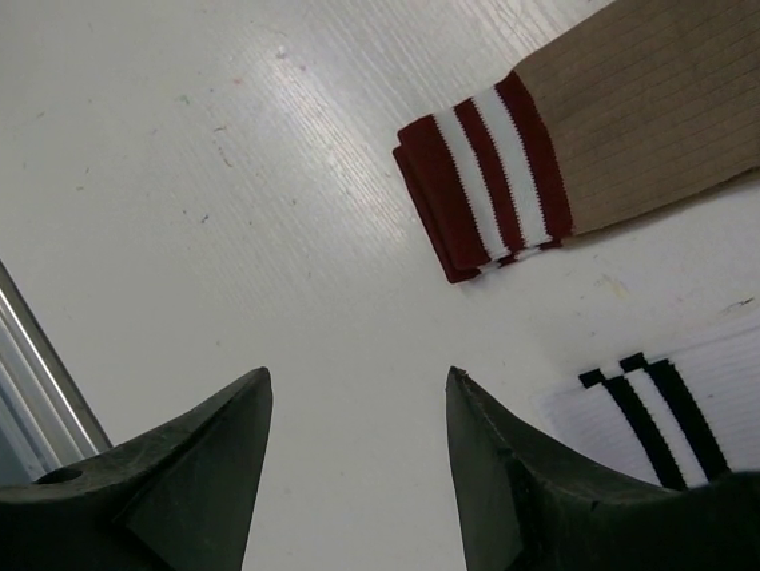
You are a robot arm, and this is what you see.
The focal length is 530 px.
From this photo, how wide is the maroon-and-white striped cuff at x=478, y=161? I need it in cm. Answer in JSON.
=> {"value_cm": 6.2}
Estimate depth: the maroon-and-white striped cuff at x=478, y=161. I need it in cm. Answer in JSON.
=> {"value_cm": 22.8}
